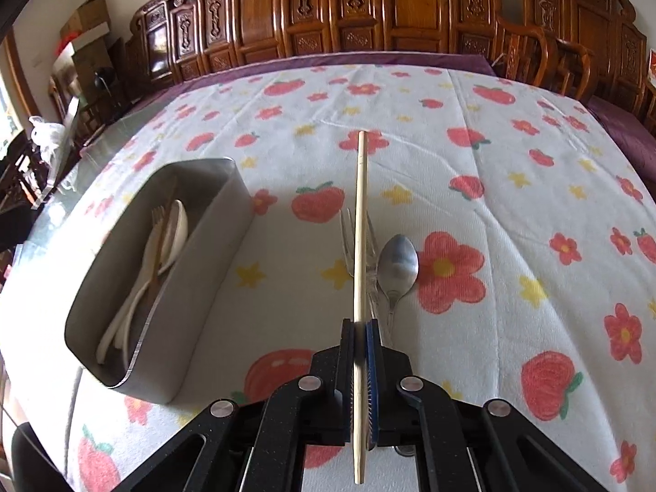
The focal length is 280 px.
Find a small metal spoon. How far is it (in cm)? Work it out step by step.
Position in the image: (397, 270)
Endpoints: (379, 286), (412, 286)
Apparent span = 412 - 379 = 33 px
True span ≈ 2.4 cm
Distance = focal length × true span / apparent span = 280 × 2.4 / 33 = 20.4 cm
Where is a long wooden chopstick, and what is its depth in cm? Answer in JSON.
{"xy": [360, 423], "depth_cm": 11.7}
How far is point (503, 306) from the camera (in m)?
0.181
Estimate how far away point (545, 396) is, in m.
0.140
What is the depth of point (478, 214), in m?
0.230
